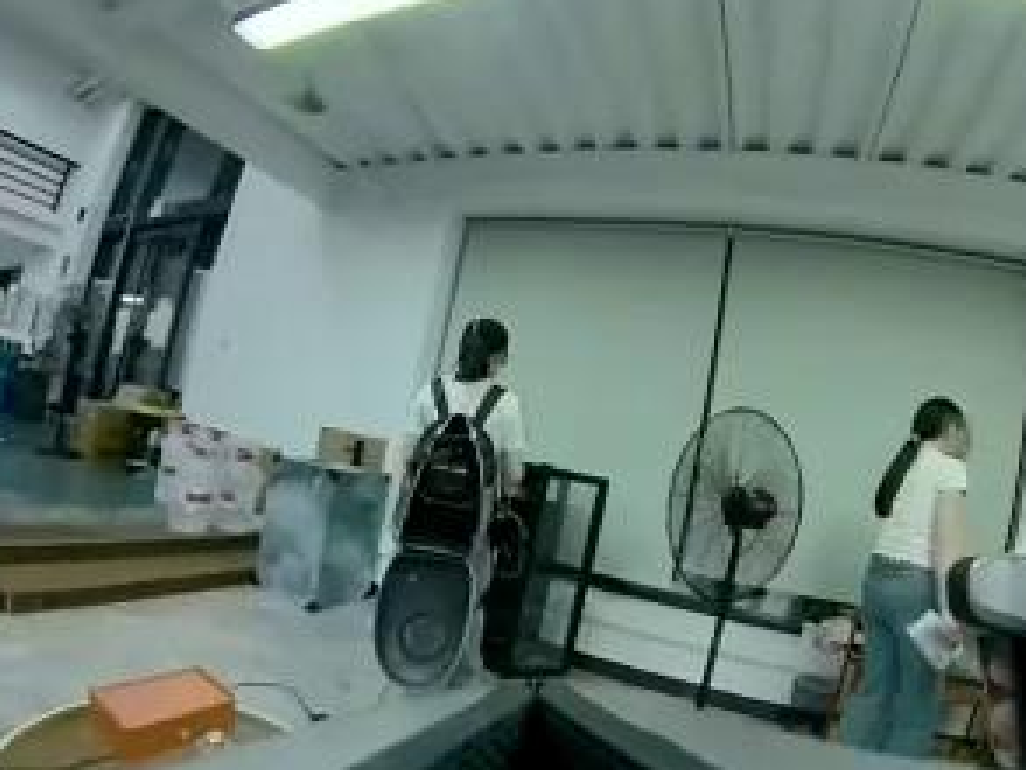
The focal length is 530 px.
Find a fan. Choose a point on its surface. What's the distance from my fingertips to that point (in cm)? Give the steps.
Where the fingertips would meet: at (558, 659), depth ≈ 11.0 cm
Fan: at (740, 484), depth ≈ 204.8 cm
Ahead = object depth - fingertip depth = 204.8 - 11.0 = 193.8 cm
Right of the fingertips ≈ 87.4 cm
Down from the fingertips ≈ 22.6 cm
Distance = √(ahead² + right² + down²) = √(193.8² + 87.4² + 22.6²) = 213.8 cm
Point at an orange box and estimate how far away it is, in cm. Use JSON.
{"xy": [155, 715], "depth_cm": 77.0}
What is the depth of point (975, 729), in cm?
178.5
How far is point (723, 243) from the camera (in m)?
2.933
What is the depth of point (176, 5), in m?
1.972
